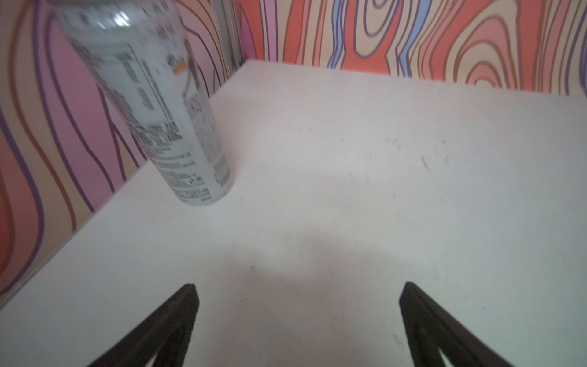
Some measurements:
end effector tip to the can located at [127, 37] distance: 140mm
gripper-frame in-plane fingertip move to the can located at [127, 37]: left: 79mm; up: 101mm
